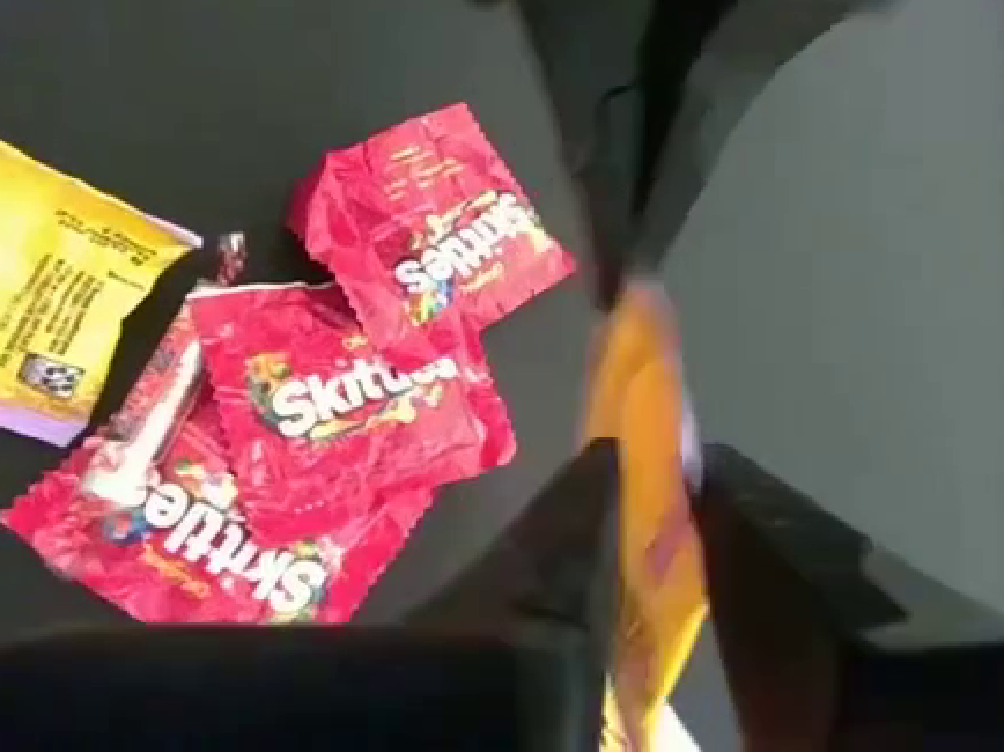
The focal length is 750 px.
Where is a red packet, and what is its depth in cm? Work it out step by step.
Position in the image: (412, 218)
Endpoints: (363, 144), (488, 325)
Apparent size = √((488 − 363)² + (325 − 144)²) = 220 px
Physical size ≈ 7.0 cm
Distance = focal length × physical size / apparent size = 750 × 7.0 / 220 = 23.9 cm
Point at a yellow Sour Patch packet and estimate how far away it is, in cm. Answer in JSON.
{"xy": [5, 257], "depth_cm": 17.9}
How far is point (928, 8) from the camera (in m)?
0.424
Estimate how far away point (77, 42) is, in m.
0.210
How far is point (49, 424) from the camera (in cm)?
18.4
